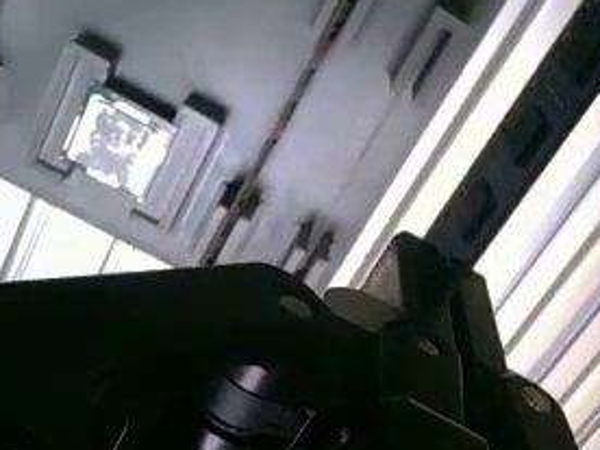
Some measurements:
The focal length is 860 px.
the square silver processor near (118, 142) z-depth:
34 cm
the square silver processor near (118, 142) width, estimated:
4 cm
